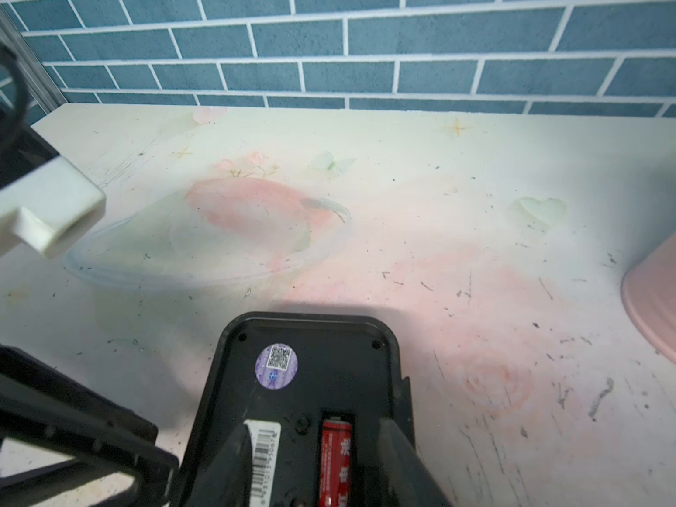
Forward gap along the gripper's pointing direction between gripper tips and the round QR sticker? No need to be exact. 2 in
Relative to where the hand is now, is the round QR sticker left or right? left
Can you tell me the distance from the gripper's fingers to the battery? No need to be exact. 2 in
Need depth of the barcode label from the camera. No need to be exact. 5 in
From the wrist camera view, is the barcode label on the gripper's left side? yep
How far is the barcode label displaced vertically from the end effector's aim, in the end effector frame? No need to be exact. 2 in down
